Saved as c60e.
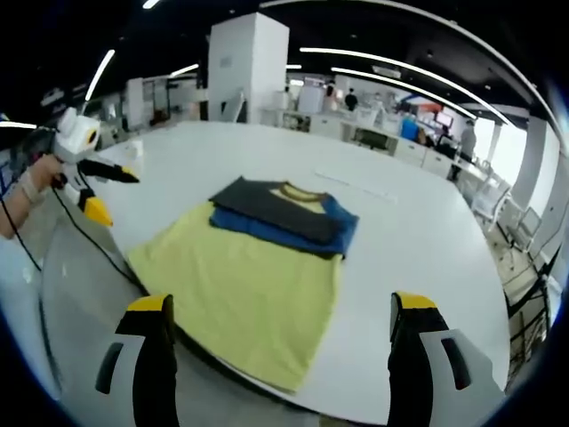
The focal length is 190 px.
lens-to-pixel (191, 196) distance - 463 millimetres
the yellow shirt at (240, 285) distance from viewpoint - 268 millimetres
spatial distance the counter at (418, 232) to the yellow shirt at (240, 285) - 448 millimetres
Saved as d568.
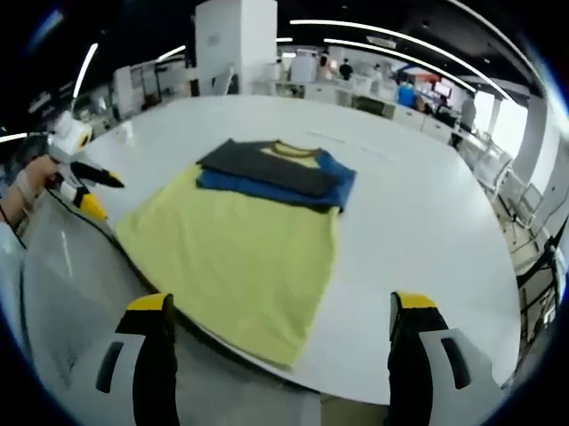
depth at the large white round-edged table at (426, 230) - 272 millimetres
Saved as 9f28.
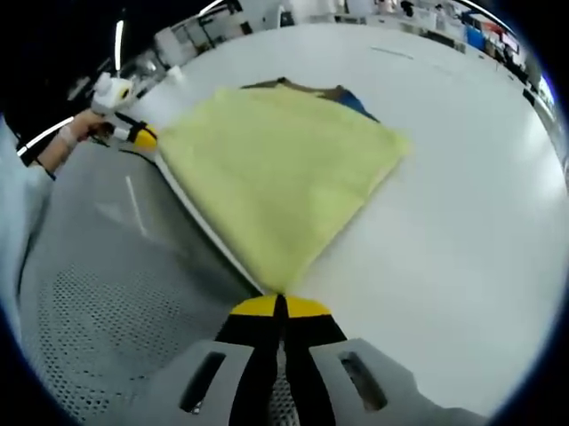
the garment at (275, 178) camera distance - 168 millimetres
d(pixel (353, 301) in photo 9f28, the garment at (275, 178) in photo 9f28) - 120 millimetres
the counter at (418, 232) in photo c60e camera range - 398 millimetres
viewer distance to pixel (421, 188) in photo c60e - 641 millimetres
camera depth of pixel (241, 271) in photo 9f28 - 147 millimetres
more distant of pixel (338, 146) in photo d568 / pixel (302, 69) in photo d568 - Pixel (302, 69) in photo d568
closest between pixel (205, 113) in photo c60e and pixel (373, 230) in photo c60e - Pixel (373, 230) in photo c60e
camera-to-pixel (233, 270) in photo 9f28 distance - 152 millimetres
